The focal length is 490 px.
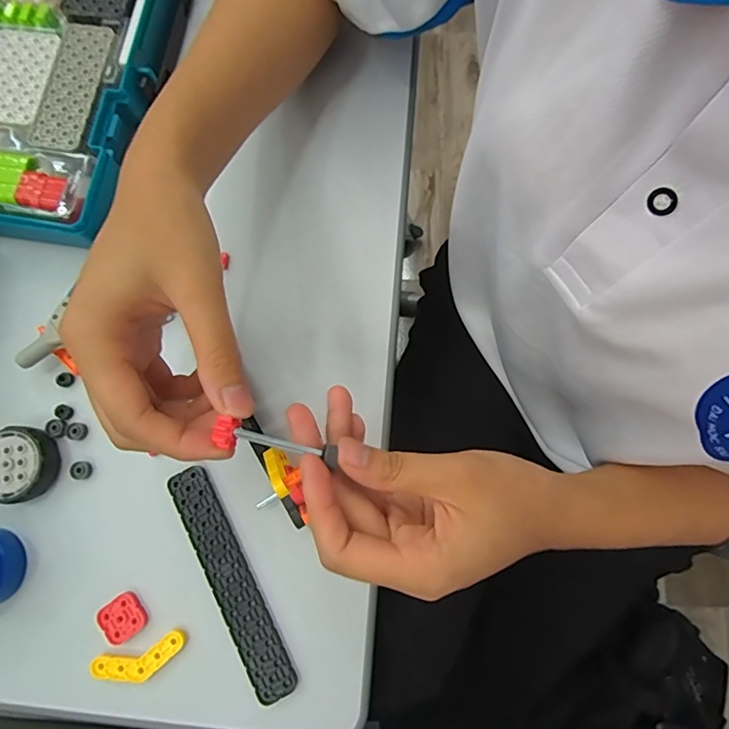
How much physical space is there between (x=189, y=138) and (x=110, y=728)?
34.9 cm

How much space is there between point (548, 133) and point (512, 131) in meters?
0.02

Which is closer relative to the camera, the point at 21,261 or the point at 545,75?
the point at 545,75

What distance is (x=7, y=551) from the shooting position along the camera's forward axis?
1.040 ft

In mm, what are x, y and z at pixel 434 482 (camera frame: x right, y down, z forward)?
(32, 54, 222)

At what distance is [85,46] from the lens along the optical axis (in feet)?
1.16

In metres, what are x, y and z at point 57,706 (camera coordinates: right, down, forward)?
(-0.191, 0.213, 0.304)

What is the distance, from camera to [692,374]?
20.1cm

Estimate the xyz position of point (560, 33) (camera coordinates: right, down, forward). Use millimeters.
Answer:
(78, -133, 196)

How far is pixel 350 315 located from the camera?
347mm

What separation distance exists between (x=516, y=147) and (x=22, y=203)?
0.32 meters

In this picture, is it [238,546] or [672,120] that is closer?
[672,120]

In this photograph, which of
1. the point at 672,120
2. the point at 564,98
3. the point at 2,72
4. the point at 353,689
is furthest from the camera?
the point at 2,72

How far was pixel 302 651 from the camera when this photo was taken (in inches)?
11.92

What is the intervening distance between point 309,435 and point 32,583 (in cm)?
23.9

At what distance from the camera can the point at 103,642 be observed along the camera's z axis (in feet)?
1.01

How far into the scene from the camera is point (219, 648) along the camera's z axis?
30.4 cm

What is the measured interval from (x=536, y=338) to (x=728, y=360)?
5.02 inches

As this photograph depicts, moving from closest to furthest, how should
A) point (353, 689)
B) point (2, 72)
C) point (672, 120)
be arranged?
1. point (672, 120)
2. point (353, 689)
3. point (2, 72)

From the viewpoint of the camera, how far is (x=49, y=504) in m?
0.33

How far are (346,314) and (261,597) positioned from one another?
194 mm

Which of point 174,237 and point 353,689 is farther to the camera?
point 353,689

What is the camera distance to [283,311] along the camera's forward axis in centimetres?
34.7
